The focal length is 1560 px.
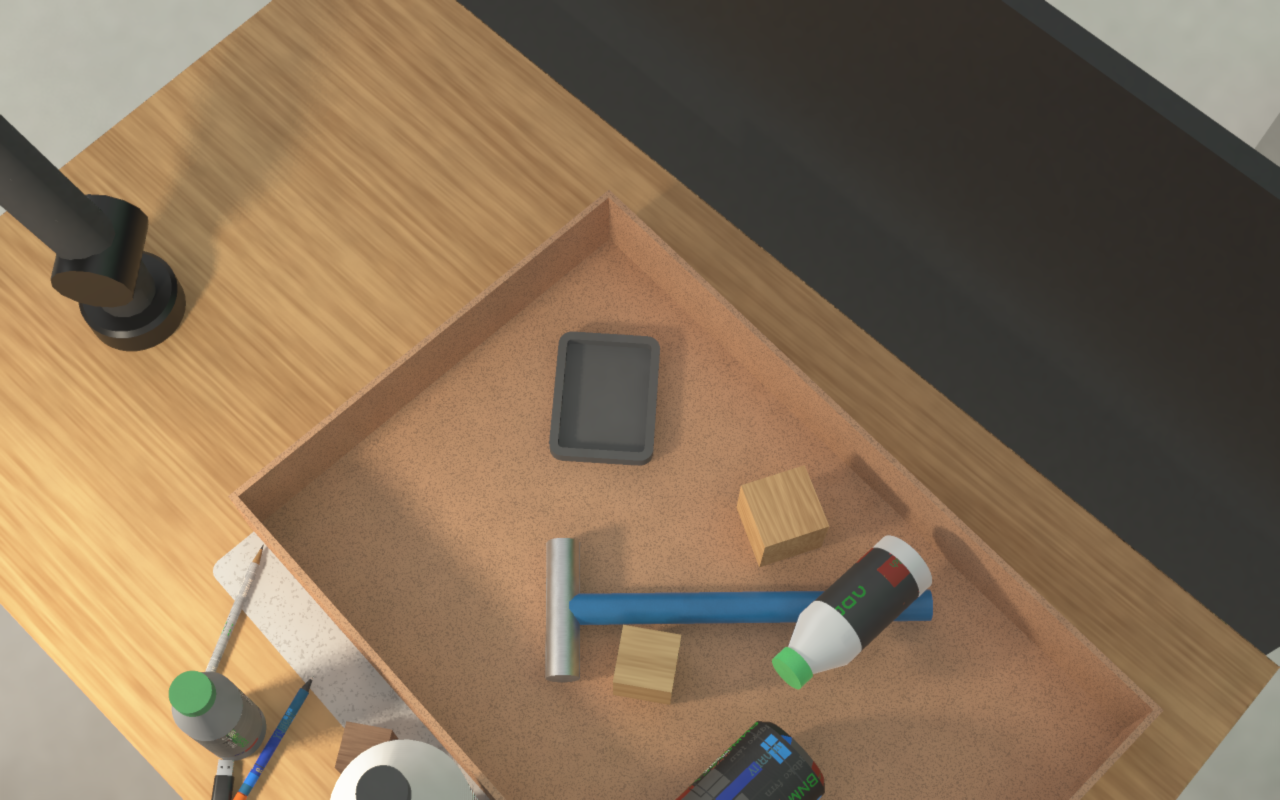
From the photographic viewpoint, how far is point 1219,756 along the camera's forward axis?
2.131m

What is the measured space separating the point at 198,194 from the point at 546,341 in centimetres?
34.7

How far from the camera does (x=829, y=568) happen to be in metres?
1.256

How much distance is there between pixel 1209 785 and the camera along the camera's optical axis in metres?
2.115

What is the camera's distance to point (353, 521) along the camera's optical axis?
4.161 ft

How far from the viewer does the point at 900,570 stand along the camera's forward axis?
1181 millimetres

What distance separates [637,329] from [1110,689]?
0.482 meters

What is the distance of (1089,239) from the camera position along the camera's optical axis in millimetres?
1152

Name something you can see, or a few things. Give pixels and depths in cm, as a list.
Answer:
- pen (234, 613): 123.3 cm
- block (782, 516): 121.6 cm

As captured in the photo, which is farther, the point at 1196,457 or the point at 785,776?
the point at 1196,457

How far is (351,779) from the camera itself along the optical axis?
93.9 cm

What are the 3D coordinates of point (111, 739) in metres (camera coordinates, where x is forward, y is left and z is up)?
(2.127, 0.723, -0.464)

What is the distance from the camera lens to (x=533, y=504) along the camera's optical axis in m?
1.275

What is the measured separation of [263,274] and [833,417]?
1.683 ft

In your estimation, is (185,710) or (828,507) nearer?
(185,710)

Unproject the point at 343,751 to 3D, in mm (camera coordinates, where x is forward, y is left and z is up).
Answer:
(1164, 222, -263)

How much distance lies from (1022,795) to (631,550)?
35.6cm

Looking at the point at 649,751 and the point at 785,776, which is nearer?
the point at 785,776
